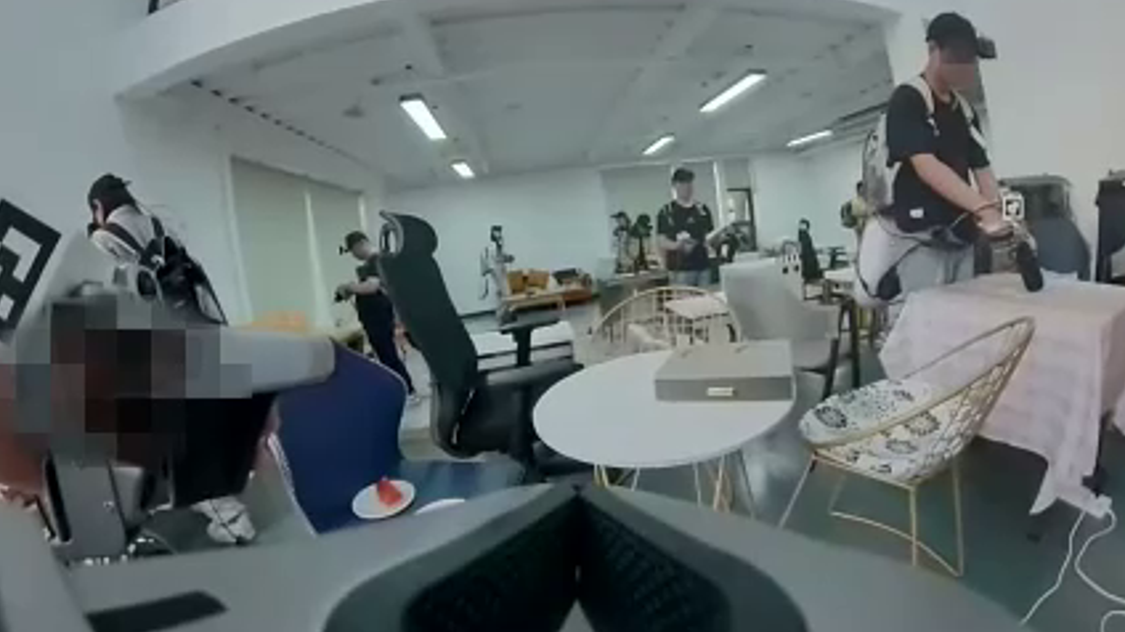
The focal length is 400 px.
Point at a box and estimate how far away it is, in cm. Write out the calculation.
Pixel: (725, 375)
Opposite edges: (659, 371), (794, 371)
Apparent size = 794 - 659 = 135 px
True size ≈ 23.6 cm
Depth = focal length · true size / apparent size = 400 · 23.6 / 135 = 69.9 cm
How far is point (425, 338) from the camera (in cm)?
116.7
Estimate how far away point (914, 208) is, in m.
1.272
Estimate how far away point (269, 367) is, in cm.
15.0
